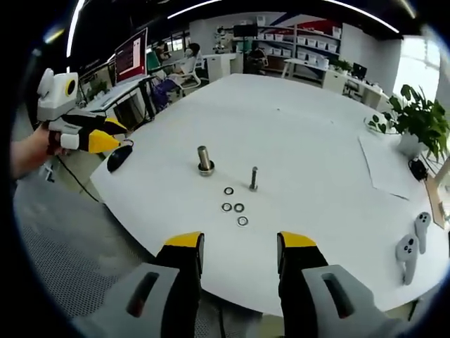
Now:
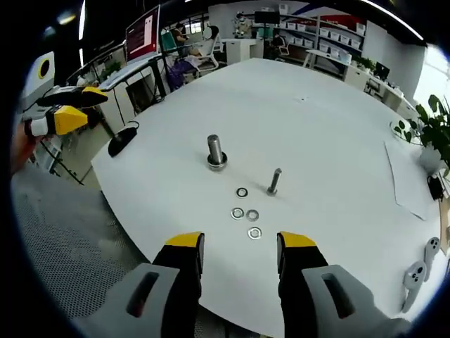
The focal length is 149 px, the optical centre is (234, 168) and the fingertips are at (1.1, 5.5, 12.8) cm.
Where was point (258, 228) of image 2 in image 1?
[245, 217]
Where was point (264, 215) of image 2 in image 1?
[249, 207]
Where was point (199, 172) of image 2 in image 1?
[190, 179]
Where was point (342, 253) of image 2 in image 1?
[329, 238]
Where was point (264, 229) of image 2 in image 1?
[250, 218]
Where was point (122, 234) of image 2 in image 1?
[125, 238]
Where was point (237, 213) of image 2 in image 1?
[226, 207]
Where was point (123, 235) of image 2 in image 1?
[126, 238]
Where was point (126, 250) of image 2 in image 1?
[129, 250]
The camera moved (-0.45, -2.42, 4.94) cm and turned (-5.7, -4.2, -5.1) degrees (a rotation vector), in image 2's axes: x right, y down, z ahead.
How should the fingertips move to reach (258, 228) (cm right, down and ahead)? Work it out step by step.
Match in image 1: (245, 217)
Lens distortion: too large to triangulate
Depth ≈ 20.1 cm
Right of the camera ≈ 3.5 cm
Down from the camera ≈ 8.7 cm
Offset = (right, down, depth) - fingertips = (3.5, 8.7, 20.1) - (1.1, 5.5, 12.8) = (2.4, 3.2, 7.3) cm
Between the fingers? no
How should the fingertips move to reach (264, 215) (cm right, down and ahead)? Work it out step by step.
Match in image 1: (249, 207)
Lens distortion: small
Corrected for the turn = (249, 207) rotated by (5.7, 4.2, 5.1) degrees = (257, 193)
Parallax in y = 193 - 215 = -22 px
Pixels from centre = 193 - 168 = 25 px
Depth = (focal length · move down - pixels from centre · move ahead) / parallax = (149 · (-2.42) - 25 · 4.94) / (-22) = (-360.58 - 123.5) / (-22) = -484.08 / (-22) = 22.0 cm
Right of the camera ≈ 4.6 cm
Down from the camera ≈ 7.2 cm
Offset = (right, down, depth) - fingertips = (4.6, 7.2, 22.0) - (1.1, 5.5, 12.8) = (3.5, 1.7, 9.2) cm
Between the fingers? no
